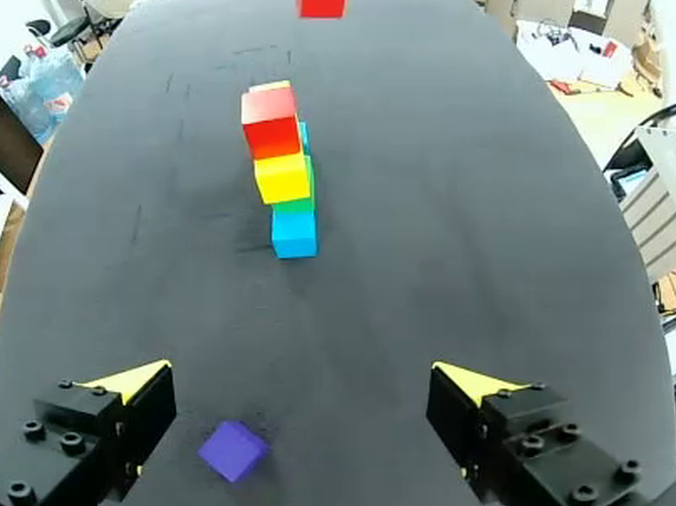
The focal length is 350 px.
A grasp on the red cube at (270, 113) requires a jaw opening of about twenty-nine millimetres.
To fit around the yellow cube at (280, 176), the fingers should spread thirty millimetres.
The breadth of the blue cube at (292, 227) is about thirty-one millimetres.
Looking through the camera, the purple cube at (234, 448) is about one hundred eighty-eight millimetres away.
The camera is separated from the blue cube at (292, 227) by two hundred fifty-five millimetres.
